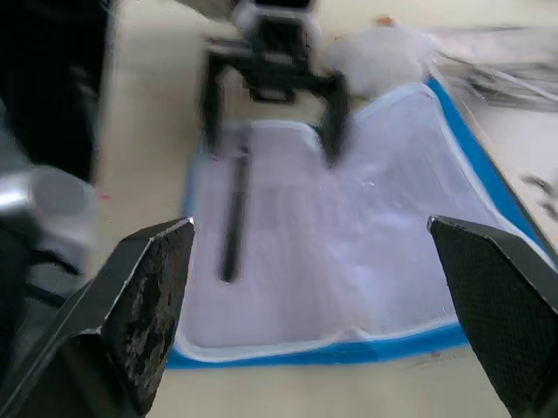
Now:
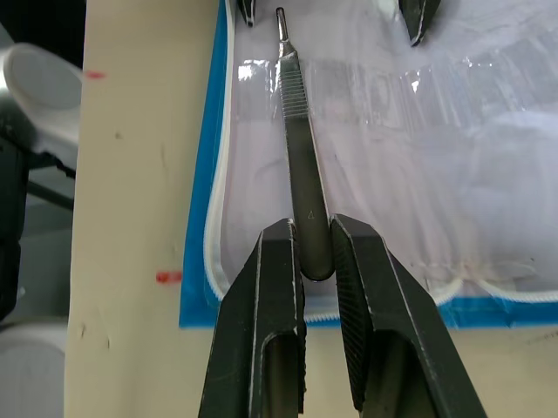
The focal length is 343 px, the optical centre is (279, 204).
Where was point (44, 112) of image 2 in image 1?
[55, 218]
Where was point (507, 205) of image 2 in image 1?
[379, 277]
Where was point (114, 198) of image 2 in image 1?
hidden
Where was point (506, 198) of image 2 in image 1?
[378, 272]
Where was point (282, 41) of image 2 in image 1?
[232, 172]
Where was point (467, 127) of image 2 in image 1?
[355, 224]
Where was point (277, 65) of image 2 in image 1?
[228, 189]
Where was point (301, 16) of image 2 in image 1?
[247, 154]
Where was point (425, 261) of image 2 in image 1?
[319, 317]
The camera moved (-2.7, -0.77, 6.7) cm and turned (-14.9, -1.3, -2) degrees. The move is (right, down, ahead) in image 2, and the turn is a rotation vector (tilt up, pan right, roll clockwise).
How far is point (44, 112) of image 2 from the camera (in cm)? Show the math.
In image 1: (55, 218)
Lens distortion: small
Without the rotation = (55, 218) rotated by (14.9, 1.3, 2) degrees = (61, 120)
Shift in x = 61 - 44 = 17 px
Pixels from centre = 61 - 279 = -218 px
Depth = (focal length * move right - pixels from centre * move ahead) / shift = (343 * (-2.7) - (-218) * 6.7) / 17 = (-926.1 - (-1460.6)) / 17 = 534.5 / 17 = 31.4 cm
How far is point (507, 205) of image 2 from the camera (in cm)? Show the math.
In image 1: (379, 277)
Lens distortion: small
Without the rotation = (379, 277) rotated by (14.9, 1.3, 2) degrees = (384, 190)
Shift in x = 384 - 507 = -123 px
Pixels from centre = 384 - 279 = 105 px
Depth = (focal length * move right - pixels from centre * move ahead) / shift = (343 * (-2.7) - 105 * 6.7) / (-123) = (-926.1 - 703.5) / (-123) = -1629.6 / (-123) = 13.2 cm
